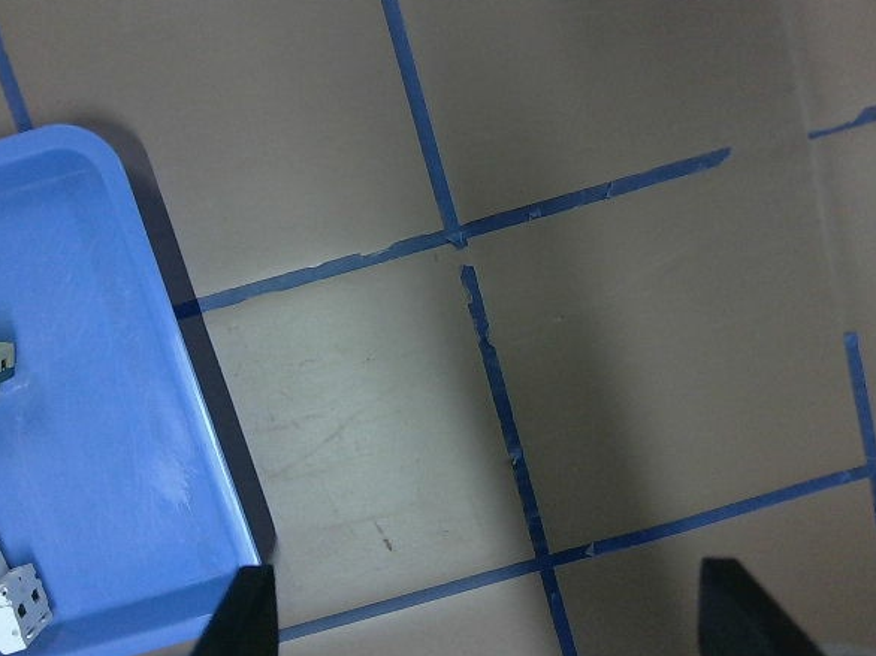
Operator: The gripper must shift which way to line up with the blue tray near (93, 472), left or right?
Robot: Left.
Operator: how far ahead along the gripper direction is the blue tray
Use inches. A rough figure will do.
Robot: Approx. 12 in.
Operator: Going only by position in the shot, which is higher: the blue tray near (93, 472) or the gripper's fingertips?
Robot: The blue tray near (93, 472).
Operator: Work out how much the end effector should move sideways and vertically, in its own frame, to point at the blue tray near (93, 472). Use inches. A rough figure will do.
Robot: 9 in left; 3 in down.
